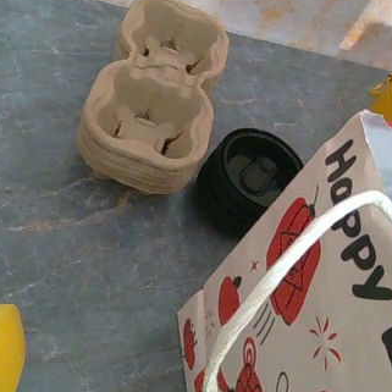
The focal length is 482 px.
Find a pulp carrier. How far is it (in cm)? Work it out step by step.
Pixel: (143, 104)
Endpoints: (99, 73), (214, 117)
Span in the image = sqrt((214 - 99)**2 + (117 - 73)**2) = 123 px
Actual span ~ 10.6 cm
Distance from the camera = focal length * actual span / span in the image = 482 * 10.6 / 123 = 41.5 cm
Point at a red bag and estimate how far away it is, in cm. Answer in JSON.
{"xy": [305, 282], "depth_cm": 20.3}
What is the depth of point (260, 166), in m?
0.447
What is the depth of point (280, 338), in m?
0.220
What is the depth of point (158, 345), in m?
0.371
